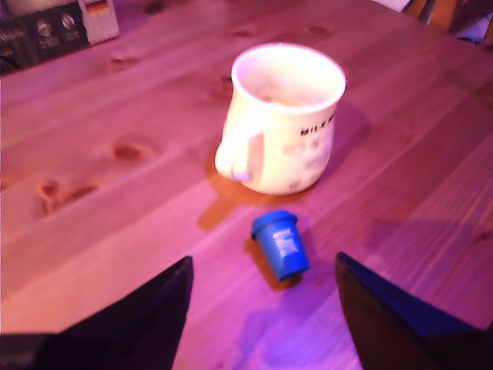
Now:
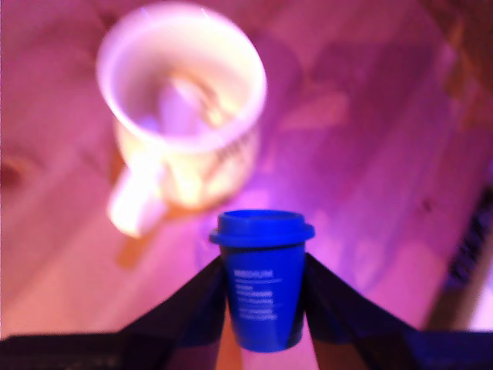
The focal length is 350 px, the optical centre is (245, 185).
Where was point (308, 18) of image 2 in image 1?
[377, 94]
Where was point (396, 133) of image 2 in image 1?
[454, 180]
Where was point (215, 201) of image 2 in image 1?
[285, 190]
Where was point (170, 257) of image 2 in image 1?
[241, 230]
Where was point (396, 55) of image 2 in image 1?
[454, 127]
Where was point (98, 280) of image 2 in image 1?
[180, 234]
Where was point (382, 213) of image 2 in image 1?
[440, 237]
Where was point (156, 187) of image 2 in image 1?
[246, 157]
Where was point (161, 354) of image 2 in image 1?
on the gripper
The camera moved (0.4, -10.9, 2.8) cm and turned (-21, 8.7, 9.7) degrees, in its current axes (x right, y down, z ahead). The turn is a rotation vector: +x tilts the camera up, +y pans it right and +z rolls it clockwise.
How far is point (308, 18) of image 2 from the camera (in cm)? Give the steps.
In image 1: (377, 94)
Lens distortion: small
With the camera's turn undone = (377, 94) rotated by (21, -8.7, -9.7) degrees = (307, -78)
Shift in y = -78 − 18 = -96 px
Pixels from centre = -78 − 185 = -263 px
Depth = (focal length × move down − pixels from centre × move ahead) / shift = (350 × (-10.9) − (-263) × 2.8) / (-96) = (-3815 − (-736.4)) / (-96) = -3078.6 / (-96) = 32.1 cm
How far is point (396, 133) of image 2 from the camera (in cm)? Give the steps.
In image 1: (454, 180)
Lens distortion: small
With the camera's turn undone = (454, 180) rotated by (21, -8.7, -9.7) degrees = (388, 18)
Shift in y = 18 − 133 = -115 px
Pixels from centre = 18 − 185 = -167 px
Depth = (focal length × move down − pixels from centre × move ahead) / shift = (350 × (-10.9) − (-167) × 2.8) / (-115) = (-3815 − (-467.6)) / (-115) = -3347.4 / (-115) = 29.1 cm
